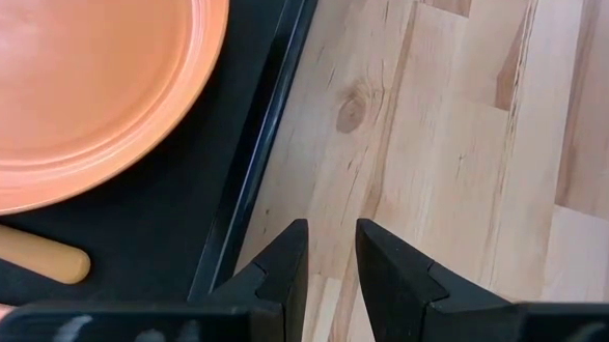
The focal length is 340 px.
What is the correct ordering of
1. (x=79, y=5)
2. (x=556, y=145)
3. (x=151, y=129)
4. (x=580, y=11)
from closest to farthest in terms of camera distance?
(x=151, y=129), (x=79, y=5), (x=556, y=145), (x=580, y=11)

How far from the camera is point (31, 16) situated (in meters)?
0.214

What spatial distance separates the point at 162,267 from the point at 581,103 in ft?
1.033

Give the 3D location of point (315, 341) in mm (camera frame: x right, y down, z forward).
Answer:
(7, 103, 199)

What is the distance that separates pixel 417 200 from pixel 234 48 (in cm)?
15.9

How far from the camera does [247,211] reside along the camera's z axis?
0.640 feet

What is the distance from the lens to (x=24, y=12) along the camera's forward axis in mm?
213

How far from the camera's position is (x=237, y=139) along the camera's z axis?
21.4cm

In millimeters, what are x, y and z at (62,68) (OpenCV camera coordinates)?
(-151, -64, 209)

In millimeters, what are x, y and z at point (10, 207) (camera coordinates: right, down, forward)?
(-140, 18, 158)

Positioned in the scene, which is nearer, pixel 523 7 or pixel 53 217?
pixel 53 217

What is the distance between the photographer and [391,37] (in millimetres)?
244

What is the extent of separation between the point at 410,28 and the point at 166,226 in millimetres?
216

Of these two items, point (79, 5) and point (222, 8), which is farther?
point (79, 5)

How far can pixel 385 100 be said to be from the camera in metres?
0.234

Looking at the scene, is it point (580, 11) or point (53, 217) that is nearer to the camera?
point (53, 217)

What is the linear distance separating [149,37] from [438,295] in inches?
9.05

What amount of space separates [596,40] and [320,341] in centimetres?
30.6

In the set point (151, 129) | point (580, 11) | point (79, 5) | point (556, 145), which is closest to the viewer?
point (151, 129)

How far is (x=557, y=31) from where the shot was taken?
10.21 inches

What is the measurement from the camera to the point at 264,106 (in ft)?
0.722

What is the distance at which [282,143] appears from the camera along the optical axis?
0.220 m

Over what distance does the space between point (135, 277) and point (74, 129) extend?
0.098 metres
